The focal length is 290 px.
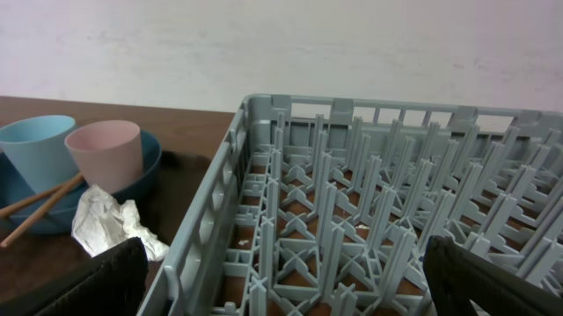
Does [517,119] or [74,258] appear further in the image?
[517,119]

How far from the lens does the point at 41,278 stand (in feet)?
0.869

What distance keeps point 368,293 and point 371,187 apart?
0.118 m

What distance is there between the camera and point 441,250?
86 millimetres

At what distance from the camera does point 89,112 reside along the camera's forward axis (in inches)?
23.60

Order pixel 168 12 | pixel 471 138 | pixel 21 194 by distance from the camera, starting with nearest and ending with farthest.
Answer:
pixel 21 194
pixel 471 138
pixel 168 12

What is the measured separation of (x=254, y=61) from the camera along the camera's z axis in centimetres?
56.6

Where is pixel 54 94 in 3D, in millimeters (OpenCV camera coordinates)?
(-515, -144, 651)

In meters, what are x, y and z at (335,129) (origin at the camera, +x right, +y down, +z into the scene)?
(0.088, -0.042, 0.442)

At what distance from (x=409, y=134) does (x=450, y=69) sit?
0.723 feet

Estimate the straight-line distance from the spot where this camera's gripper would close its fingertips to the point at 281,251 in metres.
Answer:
0.196

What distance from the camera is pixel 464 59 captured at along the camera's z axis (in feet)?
1.723

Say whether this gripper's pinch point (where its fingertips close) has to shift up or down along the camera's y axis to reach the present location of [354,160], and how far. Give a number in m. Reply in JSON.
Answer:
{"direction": "up", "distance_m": 0.030}

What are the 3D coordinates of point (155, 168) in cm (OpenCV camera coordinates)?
(-15.1, 1.4, 34.8)

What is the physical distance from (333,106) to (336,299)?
0.277 m

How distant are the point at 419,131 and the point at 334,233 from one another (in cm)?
28.3

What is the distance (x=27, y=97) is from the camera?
659 millimetres

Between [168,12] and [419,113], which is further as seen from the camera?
[419,113]

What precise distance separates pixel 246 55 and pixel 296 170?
28.4 centimetres

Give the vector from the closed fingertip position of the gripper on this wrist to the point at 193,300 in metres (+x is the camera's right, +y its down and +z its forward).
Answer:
(-0.059, 0.065, 0.103)

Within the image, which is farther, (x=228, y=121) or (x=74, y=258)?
(x=228, y=121)

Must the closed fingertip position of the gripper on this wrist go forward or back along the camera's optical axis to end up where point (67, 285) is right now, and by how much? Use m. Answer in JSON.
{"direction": "back", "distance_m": 0.032}

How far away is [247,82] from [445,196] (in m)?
0.440

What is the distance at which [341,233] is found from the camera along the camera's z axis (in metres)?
0.215

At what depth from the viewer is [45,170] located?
332 mm

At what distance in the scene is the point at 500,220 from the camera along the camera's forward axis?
29.1 centimetres

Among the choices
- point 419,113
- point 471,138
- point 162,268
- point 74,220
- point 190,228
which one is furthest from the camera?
point 419,113
